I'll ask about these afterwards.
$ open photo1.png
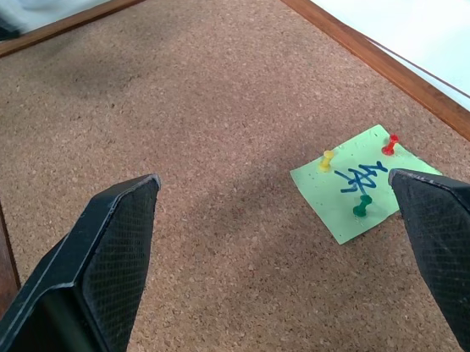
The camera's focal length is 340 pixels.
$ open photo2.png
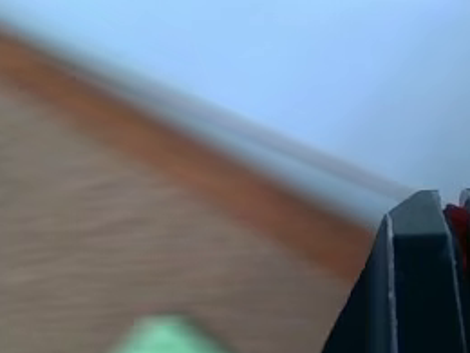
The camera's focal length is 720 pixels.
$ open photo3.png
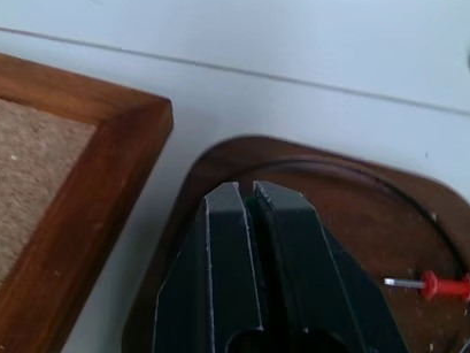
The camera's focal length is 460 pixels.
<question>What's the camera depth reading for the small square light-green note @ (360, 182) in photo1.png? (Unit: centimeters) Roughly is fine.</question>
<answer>19 centimeters</answer>
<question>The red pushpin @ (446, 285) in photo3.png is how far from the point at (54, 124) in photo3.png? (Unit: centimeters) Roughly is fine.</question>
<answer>13 centimeters</answer>
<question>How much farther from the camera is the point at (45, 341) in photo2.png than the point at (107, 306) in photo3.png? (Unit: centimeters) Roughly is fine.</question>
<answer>7 centimeters</answer>
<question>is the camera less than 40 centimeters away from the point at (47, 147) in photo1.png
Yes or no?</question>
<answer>yes</answer>
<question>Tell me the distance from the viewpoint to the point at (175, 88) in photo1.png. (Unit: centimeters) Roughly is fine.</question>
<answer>24 centimeters</answer>
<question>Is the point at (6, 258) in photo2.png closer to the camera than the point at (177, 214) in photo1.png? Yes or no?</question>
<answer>no</answer>
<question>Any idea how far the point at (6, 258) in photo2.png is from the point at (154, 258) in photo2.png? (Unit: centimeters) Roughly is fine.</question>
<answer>4 centimeters</answer>
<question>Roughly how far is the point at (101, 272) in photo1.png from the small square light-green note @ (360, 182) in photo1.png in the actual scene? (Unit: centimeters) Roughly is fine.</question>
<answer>16 centimeters</answer>
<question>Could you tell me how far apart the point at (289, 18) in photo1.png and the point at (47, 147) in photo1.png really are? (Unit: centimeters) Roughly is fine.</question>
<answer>21 centimeters</answer>
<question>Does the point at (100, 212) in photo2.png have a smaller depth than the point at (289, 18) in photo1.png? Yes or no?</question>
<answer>yes</answer>
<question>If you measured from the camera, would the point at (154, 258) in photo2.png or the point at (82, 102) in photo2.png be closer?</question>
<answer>the point at (154, 258) in photo2.png</answer>
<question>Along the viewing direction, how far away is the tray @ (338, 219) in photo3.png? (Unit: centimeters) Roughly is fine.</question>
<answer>14 centimeters</answer>
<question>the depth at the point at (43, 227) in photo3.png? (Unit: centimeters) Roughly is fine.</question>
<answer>13 centimeters</answer>
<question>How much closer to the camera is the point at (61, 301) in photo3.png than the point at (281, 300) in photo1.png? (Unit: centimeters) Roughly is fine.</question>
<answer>4 centimeters</answer>
